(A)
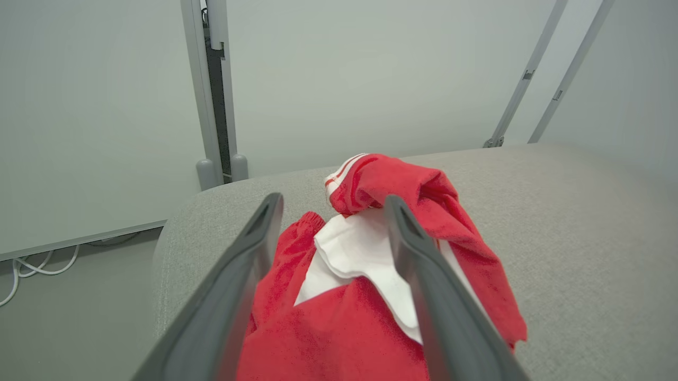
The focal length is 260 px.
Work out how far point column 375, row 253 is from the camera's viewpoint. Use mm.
180 mm.
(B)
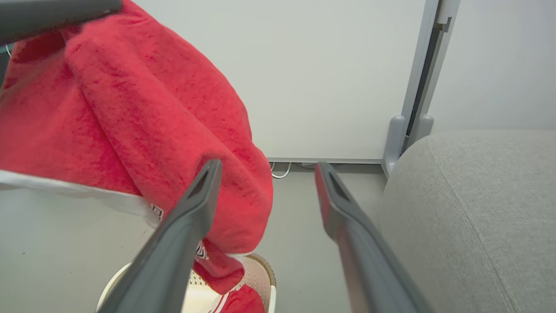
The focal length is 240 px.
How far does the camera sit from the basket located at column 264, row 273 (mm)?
447 mm.
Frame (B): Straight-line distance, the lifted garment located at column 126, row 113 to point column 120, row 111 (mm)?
3 mm.
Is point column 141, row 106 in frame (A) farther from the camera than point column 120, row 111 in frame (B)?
Yep.
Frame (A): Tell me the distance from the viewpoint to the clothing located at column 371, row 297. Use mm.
165 mm.
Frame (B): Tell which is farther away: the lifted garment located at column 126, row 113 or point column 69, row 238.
Point column 69, row 238.
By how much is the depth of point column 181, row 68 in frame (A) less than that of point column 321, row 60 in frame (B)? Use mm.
151 mm.
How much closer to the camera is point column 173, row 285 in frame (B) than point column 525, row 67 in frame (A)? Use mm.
848 mm.
